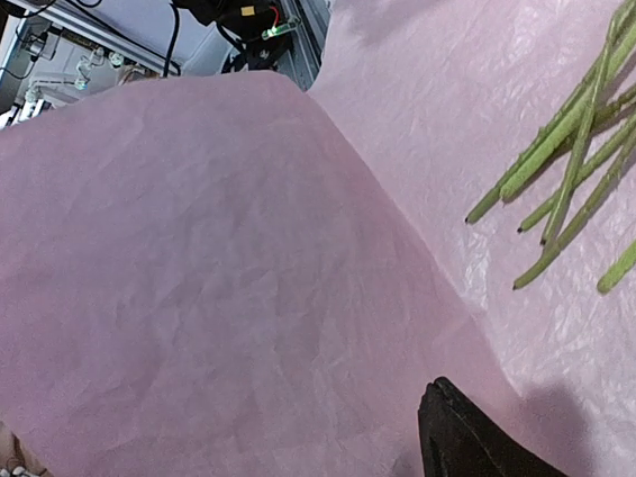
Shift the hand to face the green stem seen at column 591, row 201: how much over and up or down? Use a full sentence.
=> In its own frame, the gripper should go toward the green stem seen at column 591, row 201 by 13.3 cm right and 2.7 cm up.
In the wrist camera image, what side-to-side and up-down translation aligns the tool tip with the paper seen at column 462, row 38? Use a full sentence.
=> Getting the TCP in line with the paper seen at column 462, row 38 takes 10.9 cm right and 9.2 cm up.
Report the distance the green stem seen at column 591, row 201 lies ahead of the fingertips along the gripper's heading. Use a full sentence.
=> In the gripper's forward direction, the gap from the tips to the green stem seen at column 591, row 201 measures 6.9 cm.
